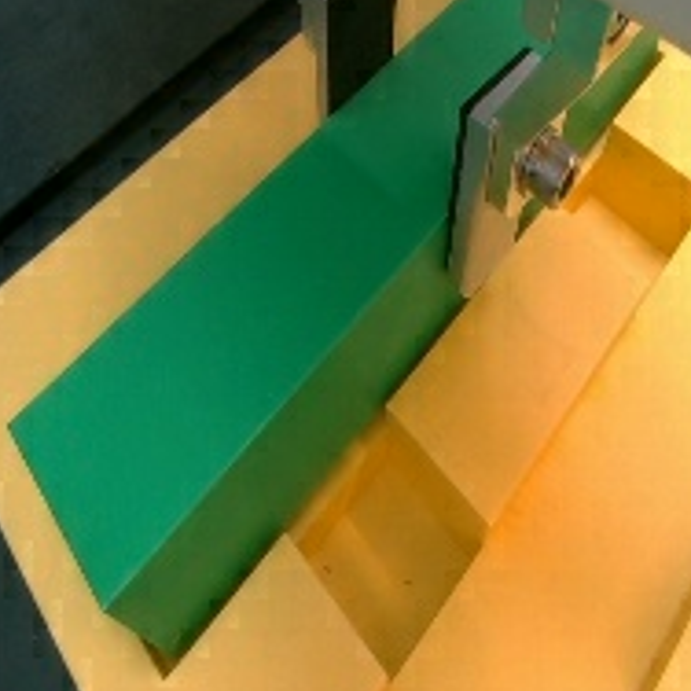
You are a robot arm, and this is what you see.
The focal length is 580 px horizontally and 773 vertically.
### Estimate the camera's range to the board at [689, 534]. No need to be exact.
14 centimetres

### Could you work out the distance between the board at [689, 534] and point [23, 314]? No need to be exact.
18 centimetres

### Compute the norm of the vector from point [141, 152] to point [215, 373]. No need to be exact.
18 centimetres

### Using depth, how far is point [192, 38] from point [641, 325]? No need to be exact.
22 centimetres

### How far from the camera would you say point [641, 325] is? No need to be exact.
16 centimetres

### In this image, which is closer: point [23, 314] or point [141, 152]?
point [23, 314]

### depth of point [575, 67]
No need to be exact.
10 centimetres

